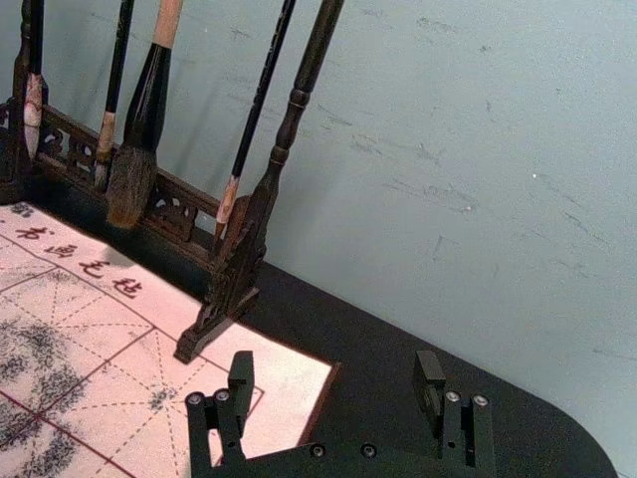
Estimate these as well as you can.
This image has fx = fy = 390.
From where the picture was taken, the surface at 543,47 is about thirty-two centimetres away.
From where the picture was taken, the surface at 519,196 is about thirty-six centimetres away.
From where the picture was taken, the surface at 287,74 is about thirty-nine centimetres away.
